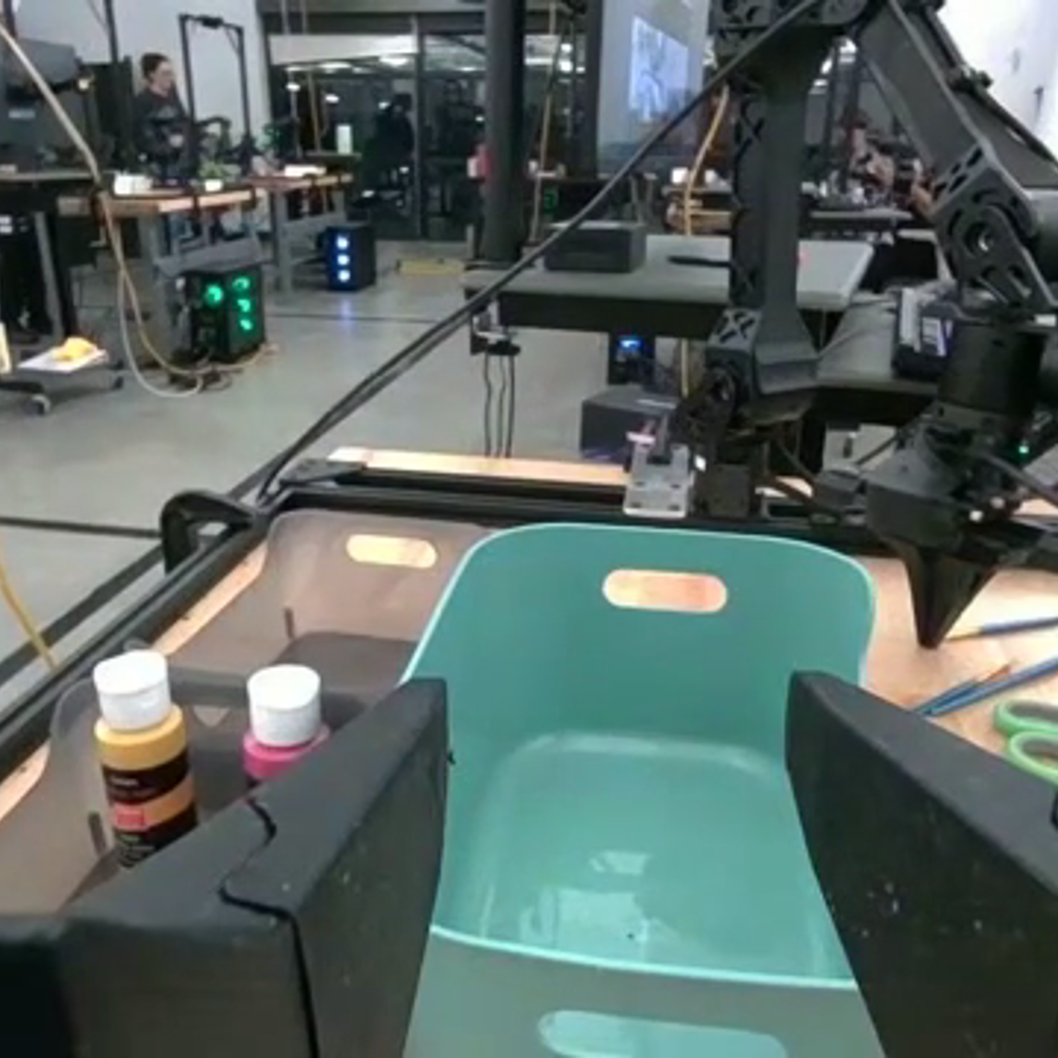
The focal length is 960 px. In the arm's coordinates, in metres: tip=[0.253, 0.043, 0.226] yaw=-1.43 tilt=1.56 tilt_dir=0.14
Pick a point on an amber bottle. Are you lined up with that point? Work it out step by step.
Amber bottle: pixel (142, 756)
Spot straight below the gripper: below the picture
Error right in the picture ≈ -0.161 m
Error up in the picture ≈ 0.225 m
Picture right, in the arm's axes = (cos(yaw), sin(yaw)) = (cos(-1.43), sin(-1.43)) = (0.140, -0.990)
Picture up, in the arm's axes = (-sin(yaw), cos(yaw)) = (0.990, 0.140)
Move = error right × picture right + error up × picture up = -0.161 × (0.140, -0.990) + 0.225 × (0.990, 0.140) = (0.200, 0.191) m
New position = tip + move = (0.253, 0.043) + (0.200, 0.191) = (0.453, 0.234) m
Distance to move = √(0.200² + 0.191²) = 0.277 m
Lined up (within 0.02 m)? 0.277 ≥ 0.02, so no
